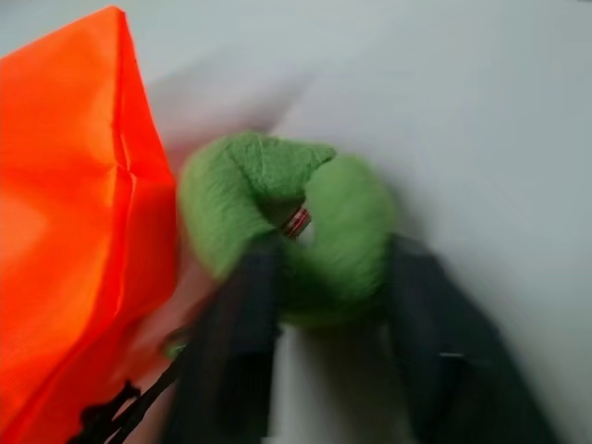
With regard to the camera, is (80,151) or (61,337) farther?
(80,151)

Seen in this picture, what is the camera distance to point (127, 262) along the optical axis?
91mm

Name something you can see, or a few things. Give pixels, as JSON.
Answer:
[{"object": "black cord", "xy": [125, 412]}, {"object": "green disc tag", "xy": [286, 236]}]

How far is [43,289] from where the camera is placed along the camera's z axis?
86 mm

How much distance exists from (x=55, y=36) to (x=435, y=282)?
0.133 m

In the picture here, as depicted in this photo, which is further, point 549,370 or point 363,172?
point 363,172

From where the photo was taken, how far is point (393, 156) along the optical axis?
0.122 metres

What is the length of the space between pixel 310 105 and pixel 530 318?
0.347 feet

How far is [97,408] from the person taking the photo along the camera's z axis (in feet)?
0.321

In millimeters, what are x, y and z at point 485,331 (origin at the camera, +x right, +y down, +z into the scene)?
(34, 20, 64)

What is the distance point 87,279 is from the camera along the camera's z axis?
0.280 feet

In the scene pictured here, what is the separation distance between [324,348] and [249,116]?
100 mm

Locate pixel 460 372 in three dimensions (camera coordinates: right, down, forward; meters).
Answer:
(0.028, 0.025, 0.060)

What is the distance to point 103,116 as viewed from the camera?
0.347 ft

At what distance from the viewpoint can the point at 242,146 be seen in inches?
4.25

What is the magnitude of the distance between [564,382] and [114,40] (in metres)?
0.148

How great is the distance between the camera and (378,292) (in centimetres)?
8.3
